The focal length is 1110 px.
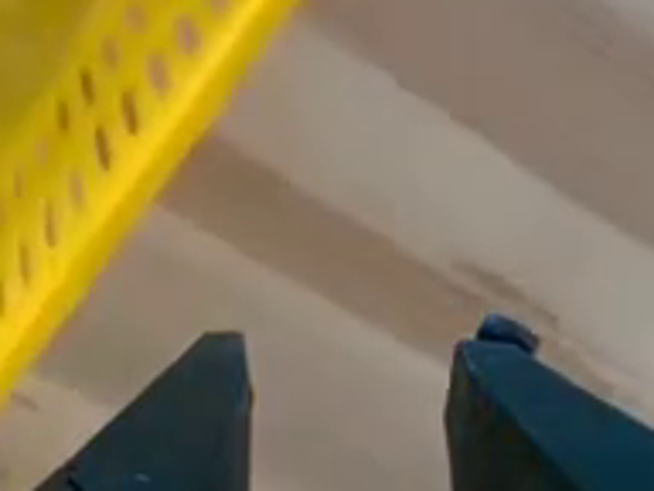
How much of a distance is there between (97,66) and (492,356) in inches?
4.22

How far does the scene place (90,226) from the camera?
0.489ft

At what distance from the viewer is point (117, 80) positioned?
171 millimetres

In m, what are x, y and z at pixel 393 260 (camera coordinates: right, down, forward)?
(0.013, 0.003, 0.224)

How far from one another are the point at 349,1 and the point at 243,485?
0.129 meters

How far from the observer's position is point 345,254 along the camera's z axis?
22.2 cm

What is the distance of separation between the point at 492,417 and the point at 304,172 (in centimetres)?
12.5

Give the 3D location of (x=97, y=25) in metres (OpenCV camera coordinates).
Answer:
(-0.041, -0.039, 0.190)

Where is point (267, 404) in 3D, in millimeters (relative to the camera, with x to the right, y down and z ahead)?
(-13, 33, 233)

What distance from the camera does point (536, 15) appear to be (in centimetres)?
20.8

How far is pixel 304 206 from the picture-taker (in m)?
0.216

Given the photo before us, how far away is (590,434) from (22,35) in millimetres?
140

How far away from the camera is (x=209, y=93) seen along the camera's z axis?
14.3cm

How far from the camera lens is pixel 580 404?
0.090 meters

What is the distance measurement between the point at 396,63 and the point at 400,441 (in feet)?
0.275

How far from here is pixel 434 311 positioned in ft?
0.756

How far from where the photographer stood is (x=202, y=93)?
0.143m

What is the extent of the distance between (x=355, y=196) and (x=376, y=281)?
0.063 ft
